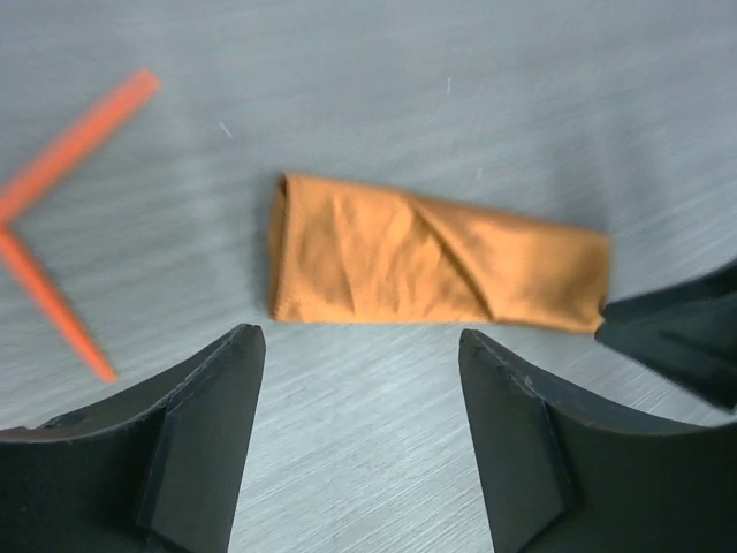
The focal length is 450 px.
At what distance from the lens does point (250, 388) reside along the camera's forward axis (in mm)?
134

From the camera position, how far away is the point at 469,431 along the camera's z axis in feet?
1.071

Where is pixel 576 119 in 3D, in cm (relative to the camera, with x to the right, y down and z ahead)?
(16.1, -12.5, 35.0)

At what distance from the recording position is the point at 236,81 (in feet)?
0.810

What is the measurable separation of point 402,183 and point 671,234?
0.914 feet

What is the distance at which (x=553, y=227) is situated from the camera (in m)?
0.321

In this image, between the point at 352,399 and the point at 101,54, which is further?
the point at 352,399

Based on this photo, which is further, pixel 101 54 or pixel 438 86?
pixel 438 86

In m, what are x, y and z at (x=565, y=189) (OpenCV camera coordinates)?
(0.152, -0.069, 0.349)

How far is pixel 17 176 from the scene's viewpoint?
0.689 feet

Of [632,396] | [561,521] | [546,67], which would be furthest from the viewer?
[632,396]

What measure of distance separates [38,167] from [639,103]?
16.98 inches

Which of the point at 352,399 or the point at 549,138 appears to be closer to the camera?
the point at 352,399

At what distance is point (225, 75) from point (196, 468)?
0.218 metres

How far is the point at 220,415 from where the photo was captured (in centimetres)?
10.6

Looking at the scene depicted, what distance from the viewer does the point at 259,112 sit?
253 millimetres

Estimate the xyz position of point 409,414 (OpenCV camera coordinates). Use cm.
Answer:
(2.7, 9.1, 30.5)

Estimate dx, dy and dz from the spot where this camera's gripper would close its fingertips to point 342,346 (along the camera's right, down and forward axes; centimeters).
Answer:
(-1.4, 2.4, 13.3)

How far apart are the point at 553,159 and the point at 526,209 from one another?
0.046 metres

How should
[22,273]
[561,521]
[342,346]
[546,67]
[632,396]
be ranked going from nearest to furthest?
1. [561,521]
2. [22,273]
3. [342,346]
4. [546,67]
5. [632,396]

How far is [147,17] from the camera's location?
8.96 inches

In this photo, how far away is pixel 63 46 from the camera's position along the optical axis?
0.702 feet

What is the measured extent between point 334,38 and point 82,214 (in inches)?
6.73

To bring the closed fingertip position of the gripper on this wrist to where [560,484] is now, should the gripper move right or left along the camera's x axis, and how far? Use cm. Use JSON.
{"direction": "right", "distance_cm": 3.5}

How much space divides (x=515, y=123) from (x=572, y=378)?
8.12 inches

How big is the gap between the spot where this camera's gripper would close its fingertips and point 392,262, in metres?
0.131

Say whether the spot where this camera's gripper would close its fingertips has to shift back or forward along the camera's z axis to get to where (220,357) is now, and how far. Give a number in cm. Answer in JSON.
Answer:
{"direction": "back", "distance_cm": 3.6}
